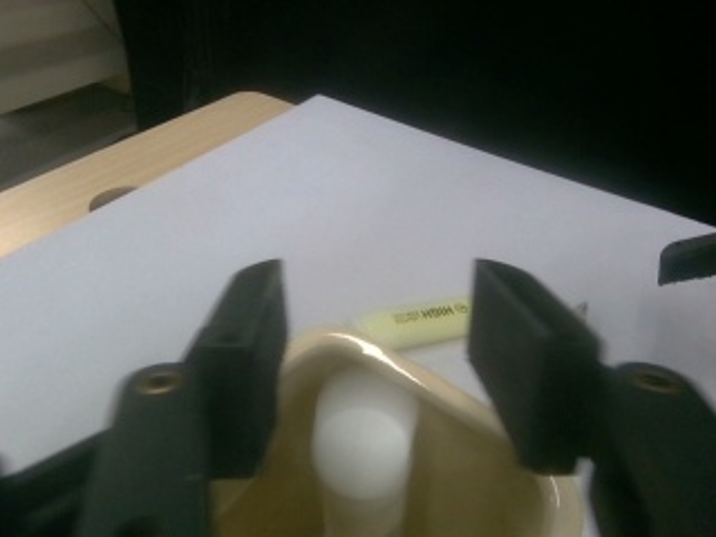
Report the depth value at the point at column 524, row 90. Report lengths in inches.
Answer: 26.6in
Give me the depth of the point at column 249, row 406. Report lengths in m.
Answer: 0.072m
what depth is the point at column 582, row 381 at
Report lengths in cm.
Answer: 7.3cm
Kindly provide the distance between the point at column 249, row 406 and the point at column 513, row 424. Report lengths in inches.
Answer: 1.8in
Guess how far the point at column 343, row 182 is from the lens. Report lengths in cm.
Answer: 39.9cm
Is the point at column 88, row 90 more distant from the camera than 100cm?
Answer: yes
